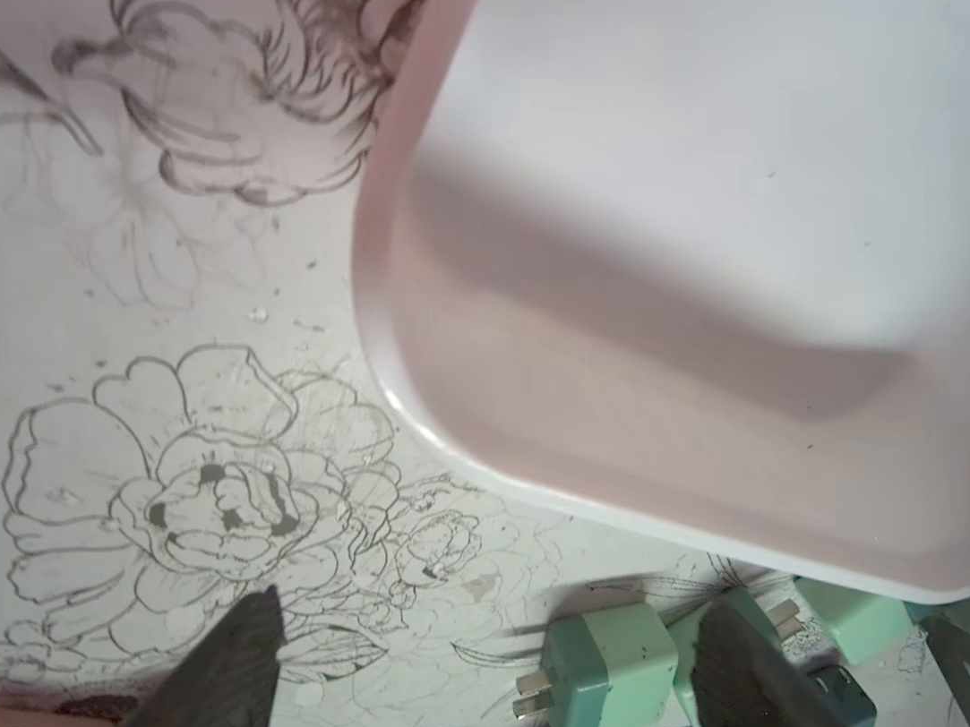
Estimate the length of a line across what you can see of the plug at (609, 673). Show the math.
Actual size ≈ 6.2 cm
Opposite edges: (520, 695), (677, 658)
Size in the image = √((677 − 520)² + (695 − 658)²) = 161 px
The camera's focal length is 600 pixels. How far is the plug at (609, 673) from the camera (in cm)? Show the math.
Distance = focal length × actual size ÷ size in the image = 600 × 6.2 ÷ 161 = 23.1 cm
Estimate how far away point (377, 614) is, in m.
0.213
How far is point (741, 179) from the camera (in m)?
0.182
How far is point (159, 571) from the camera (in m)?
0.180
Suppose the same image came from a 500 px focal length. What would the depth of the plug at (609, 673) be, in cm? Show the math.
Distance = focal length × actual size ÷ size in the image = 500 × 6.2 ÷ 161 = 19.3 cm
